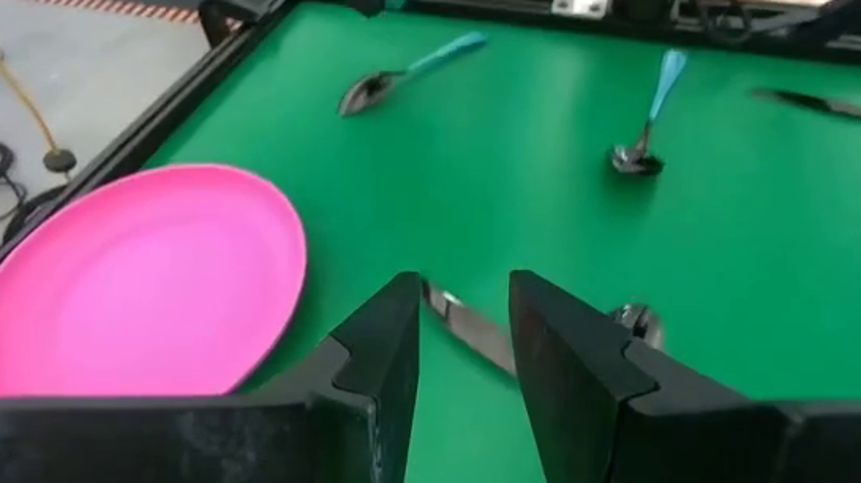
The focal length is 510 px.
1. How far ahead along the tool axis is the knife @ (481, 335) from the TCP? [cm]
14.6 centimeters.
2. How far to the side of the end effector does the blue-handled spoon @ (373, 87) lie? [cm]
Left 5.7 centimeters.
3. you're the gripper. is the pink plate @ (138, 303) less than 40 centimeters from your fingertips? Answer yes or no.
Yes.
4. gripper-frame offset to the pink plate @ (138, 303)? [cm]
Left 19.0 centimeters, down 10.9 centimeters, forward 18.1 centimeters.
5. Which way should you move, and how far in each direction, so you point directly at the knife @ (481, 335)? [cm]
Right 2.1 centimeters, down 10.8 centimeters.
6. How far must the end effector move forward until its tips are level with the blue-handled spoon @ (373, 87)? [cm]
36.8 centimeters.
